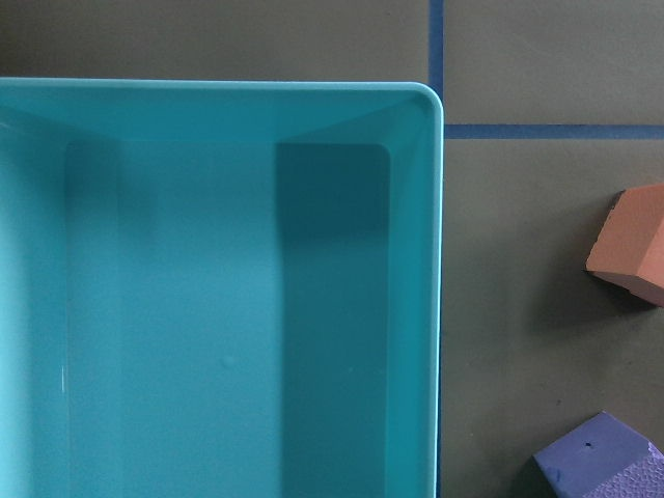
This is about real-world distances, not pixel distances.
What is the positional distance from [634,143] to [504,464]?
24.1cm

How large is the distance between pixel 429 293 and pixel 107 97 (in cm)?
18.6

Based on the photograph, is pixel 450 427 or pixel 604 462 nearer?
pixel 604 462

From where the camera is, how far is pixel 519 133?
33.1 cm

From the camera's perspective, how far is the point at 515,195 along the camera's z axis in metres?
0.332

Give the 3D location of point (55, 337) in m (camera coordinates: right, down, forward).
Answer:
(-0.184, 0.057, 0.321)

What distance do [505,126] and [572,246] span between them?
0.312ft

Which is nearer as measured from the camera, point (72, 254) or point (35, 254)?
point (35, 254)

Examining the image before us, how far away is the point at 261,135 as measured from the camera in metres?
0.311

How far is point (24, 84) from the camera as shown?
0.739 feet

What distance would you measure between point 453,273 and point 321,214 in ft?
0.329

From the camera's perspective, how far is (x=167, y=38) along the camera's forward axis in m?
0.324

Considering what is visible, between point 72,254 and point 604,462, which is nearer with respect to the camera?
point 604,462

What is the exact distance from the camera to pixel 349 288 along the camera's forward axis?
331 millimetres

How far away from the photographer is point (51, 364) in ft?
1.046

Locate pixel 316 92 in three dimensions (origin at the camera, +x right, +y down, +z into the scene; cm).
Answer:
(-0.7, -7.6, 23.2)

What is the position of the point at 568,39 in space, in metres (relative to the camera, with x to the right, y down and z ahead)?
(0.161, -0.145, 0.329)

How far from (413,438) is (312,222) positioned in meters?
0.150

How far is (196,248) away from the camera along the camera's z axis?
1.075 feet

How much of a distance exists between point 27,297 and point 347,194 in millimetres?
212

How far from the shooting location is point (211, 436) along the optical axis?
33.3 centimetres
